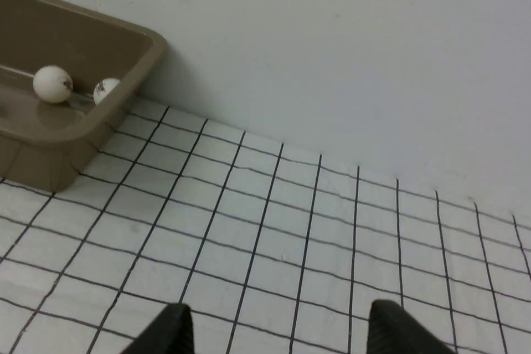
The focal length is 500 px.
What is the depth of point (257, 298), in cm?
42.1
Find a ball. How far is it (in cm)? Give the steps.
Location: (51, 78)
Edges: (52, 65), (52, 103)
Size in the image = 103 - 65 = 38 px
Actual size ≈ 4.0 cm
Depth = focal length · actual size / size in the image = 500 · 4.0 / 38 = 52.6 cm
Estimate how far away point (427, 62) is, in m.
0.501
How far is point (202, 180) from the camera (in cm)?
52.1
